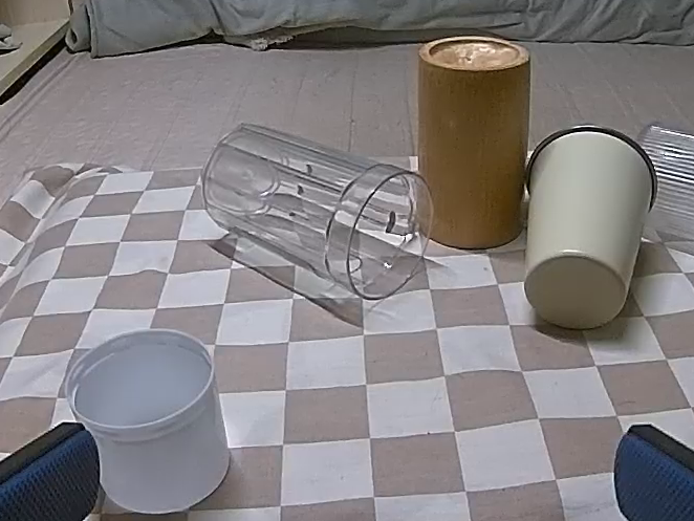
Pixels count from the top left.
Q1. Should a planner that only sees the left half of the picture be able to grasp the small white cup at (x=150, y=422)?
A1. Yes.

Q2. Of the two upright gridlines in a rule-of-thirds overlay, which one, right or left, is more distant from the cream cup at (x=585, y=244)?
A2. Left.

Q3. Which way would a fan aimed from the cream cup at (x=585, y=244) at the wooden cylinder cup at (x=472, y=145) push the air, right or left as seen by the camera?
A3. Left.

Q4. If you average the pixel positions of the wooden cylinder cup at (x=472, y=145) and the small white cup at (x=150, y=422), is the result to the left or right of the wooden cylinder cup at (x=472, y=145)?
A4. Left.

Q5. Is the pixel column number of the checked cloth at (x=464, y=428) lower than that of the image's centre column?
A5. No.

